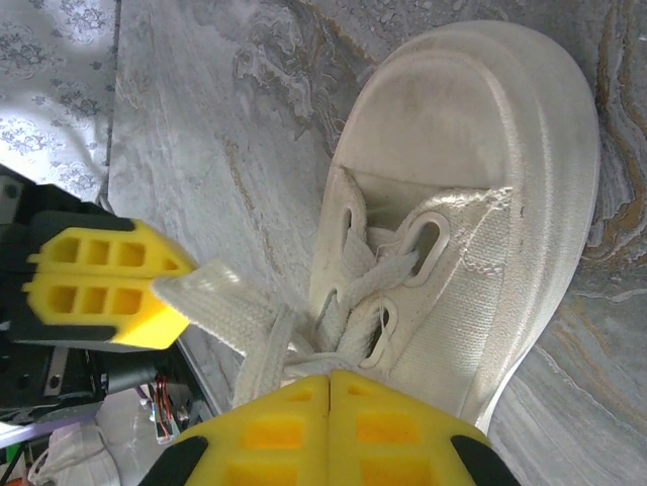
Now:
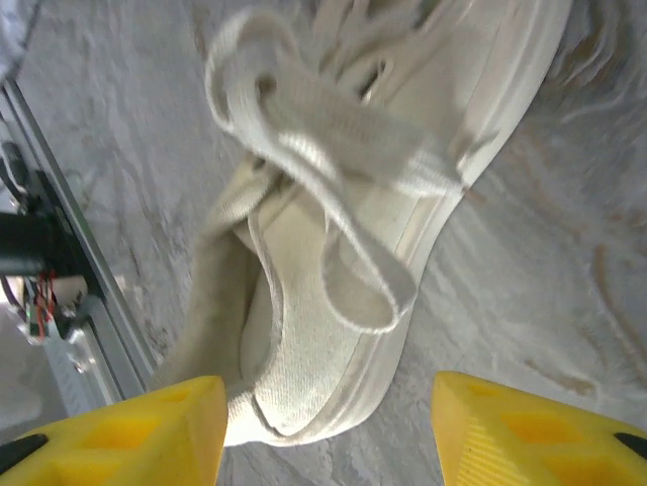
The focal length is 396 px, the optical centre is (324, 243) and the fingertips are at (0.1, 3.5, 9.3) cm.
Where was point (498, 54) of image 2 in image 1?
[512, 285]
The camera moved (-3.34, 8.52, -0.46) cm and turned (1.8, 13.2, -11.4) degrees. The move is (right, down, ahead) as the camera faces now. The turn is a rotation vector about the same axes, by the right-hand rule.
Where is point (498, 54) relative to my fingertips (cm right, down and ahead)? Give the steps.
Match in image 1: (512, 285)
Lens distortion: small
With the camera's turn undone = (512, 285) rotated by (-1.8, -13.2, 11.4) degrees = (399, 319)
Disparity in y = 319 - 54 = 265 px
Pixels from centre = 319 - 243 = 76 px
Depth = (focal length * move down - pixels from centre * move ahead) / disparity = (396 * 8.52 - 76 * (-0.46)) / 265 = (3373.92 - (-34.96)) / 265 = 3408.88 / 265 = 12.9 cm
Right of the camera = (x - centre x) * depth / focal length = (498 - 324) * 12.9 / 396 = 5.7 cm
Down from the camera = (y - centre y) * depth / focal length = (54 - 243) * 12.9 / 396 = -6.2 cm
From the fingertips = (right, down, depth) - fingertips = (5.7, -6.2, 12.9) - (0.1, 3.5, 9.3) = (5.6, -9.7, 3.6) cm
Between the fingers? no
